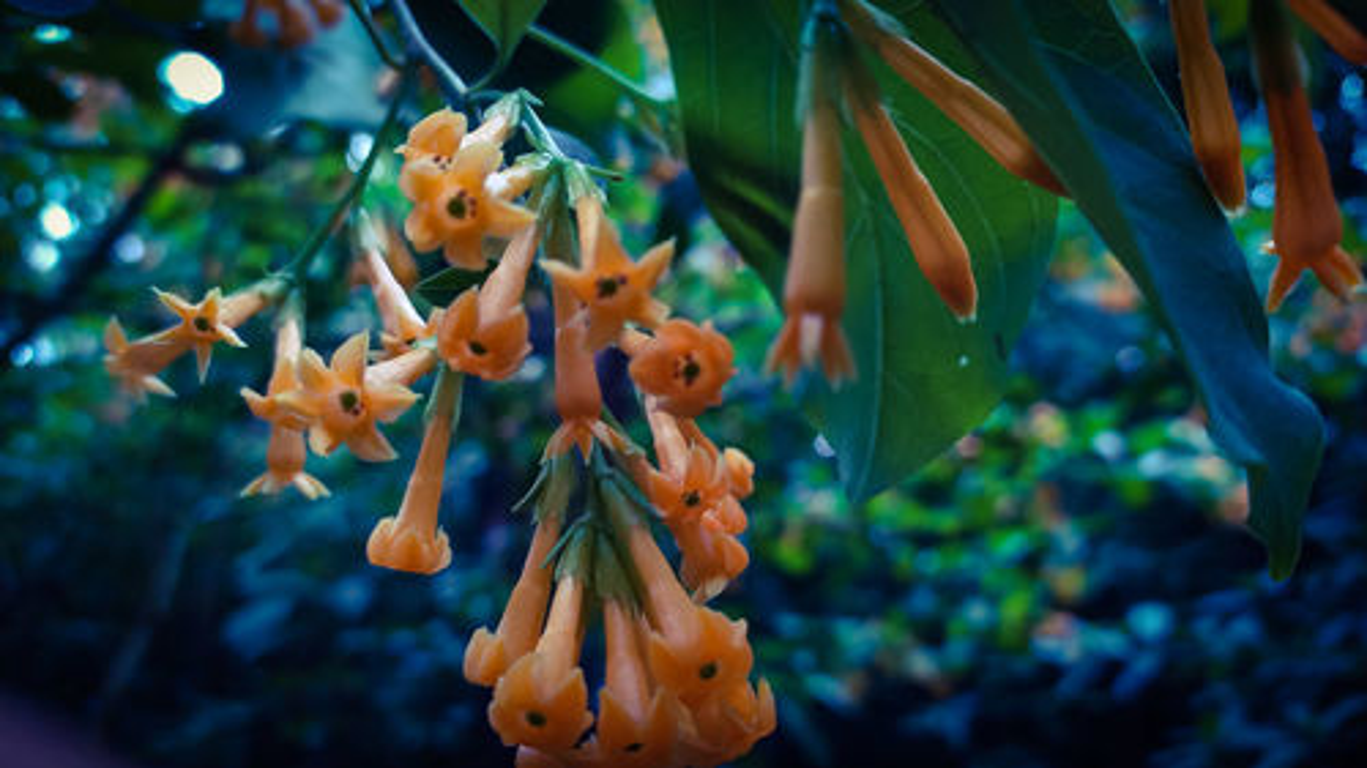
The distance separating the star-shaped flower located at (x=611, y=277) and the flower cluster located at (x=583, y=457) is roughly 1in.
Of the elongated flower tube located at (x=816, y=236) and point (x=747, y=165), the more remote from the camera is point (x=747, y=165).
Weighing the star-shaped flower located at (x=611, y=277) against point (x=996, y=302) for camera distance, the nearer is the star-shaped flower located at (x=611, y=277).
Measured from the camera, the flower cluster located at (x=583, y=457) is 5in away.
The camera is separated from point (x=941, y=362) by 5in.
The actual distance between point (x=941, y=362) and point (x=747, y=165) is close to 1in.
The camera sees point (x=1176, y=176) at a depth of 4in.
